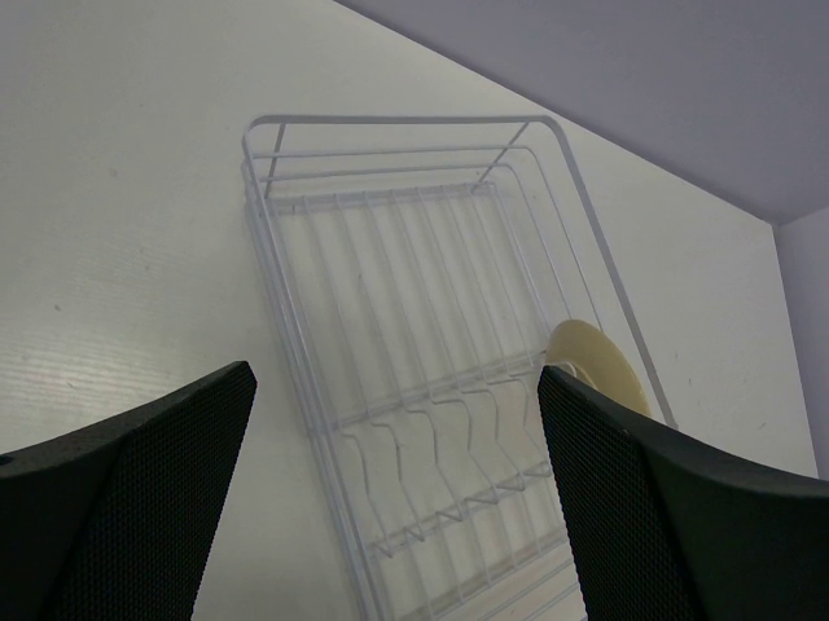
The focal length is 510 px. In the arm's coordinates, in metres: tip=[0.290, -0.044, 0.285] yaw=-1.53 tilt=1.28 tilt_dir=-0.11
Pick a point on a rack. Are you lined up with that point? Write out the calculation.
Rack: pixel (424, 259)
Going straight down, the gripper lands at: (240, 449)
Gap right in the picture ≈ 0.148 m
Gap up in the picture ≈ 0.190 m
Picture right, in the arm's axes = (cos(yaw), sin(yaw)) = (cos(-1.53), sin(-1.53)) = (0.041, -0.999)
Picture up, in the arm's axes = (-sin(yaw), cos(yaw)) = (0.999, 0.041)
Move = gap right × picture right + gap up × picture up = 0.148 × (0.041, -0.999) + 0.190 × (0.999, 0.041) = (0.196, -0.140) m
Target = tip + move = (0.290, -0.044) + (0.196, -0.140) = (0.486, -0.184) m
Length of the move = √(0.196² + (-0.140)²) = 0.241 m
Lined up (within 0.02 m)? 0.241 ≥ 0.02, so no
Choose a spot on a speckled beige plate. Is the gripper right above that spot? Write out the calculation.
Speckled beige plate: pixel (579, 348)
Going straight down, the gripper lands at: (240, 449)
Gap right in the picture ≈ 0.256 m
Gap up in the picture ≈ 0.093 m
Picture right, in the arm's axes = (cos(yaw), sin(yaw)) = (cos(-1.53), sin(-1.53)) = (0.041, -0.999)
Picture up, in the arm's axes = (-sin(yaw), cos(yaw)) = (0.999, 0.041)
Move = gap right × picture right + gap up × picture up = 0.256 × (0.041, -0.999) + 0.093 × (0.999, 0.041) = (0.103, -0.252) m
Target = tip + move = (0.290, -0.044) + (0.103, -0.252) = (0.393, -0.296) m
Length of the move = √(0.103² + (-0.252)²) = 0.272 m
Lined up (within 0.02 m)? 0.272 ≥ 0.02, so no
